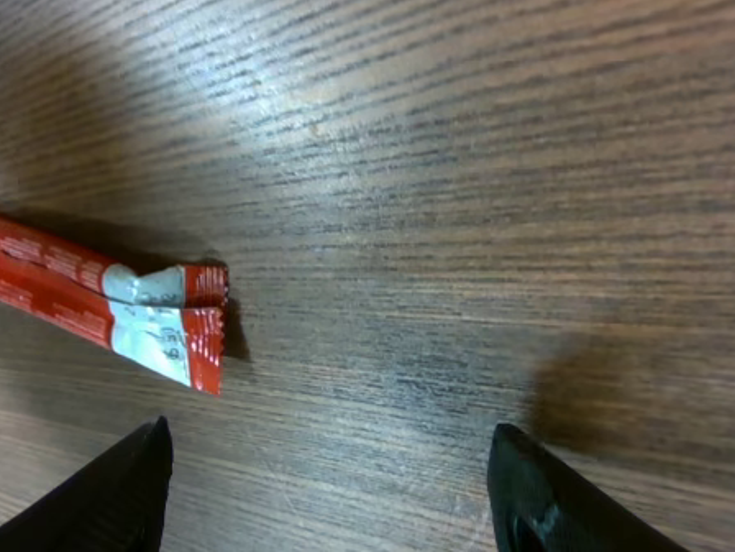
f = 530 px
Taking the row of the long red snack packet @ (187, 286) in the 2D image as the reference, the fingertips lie below it.
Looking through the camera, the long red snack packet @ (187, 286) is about 13.2cm away.
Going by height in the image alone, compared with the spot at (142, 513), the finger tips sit higher.
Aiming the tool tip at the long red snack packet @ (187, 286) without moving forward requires 3.5cm to the left and 0.9cm up.
